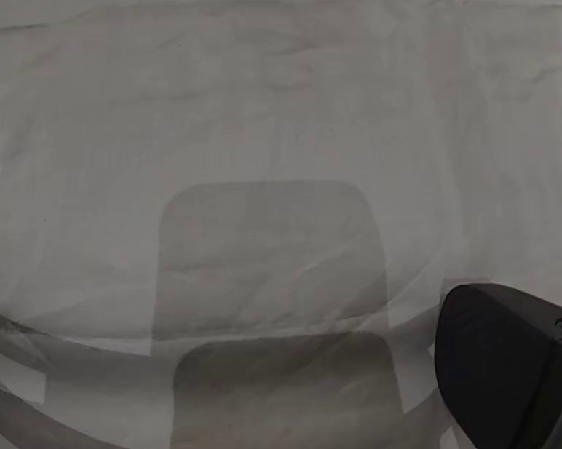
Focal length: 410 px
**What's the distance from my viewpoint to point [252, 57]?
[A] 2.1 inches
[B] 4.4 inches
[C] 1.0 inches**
B

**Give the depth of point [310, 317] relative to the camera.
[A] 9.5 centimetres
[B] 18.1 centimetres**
A

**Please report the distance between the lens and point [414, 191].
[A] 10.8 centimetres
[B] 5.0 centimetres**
A

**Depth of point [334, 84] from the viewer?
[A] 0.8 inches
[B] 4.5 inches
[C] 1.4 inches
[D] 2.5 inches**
B

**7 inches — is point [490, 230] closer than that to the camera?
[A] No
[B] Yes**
B

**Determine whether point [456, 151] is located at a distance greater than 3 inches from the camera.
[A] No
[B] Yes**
B

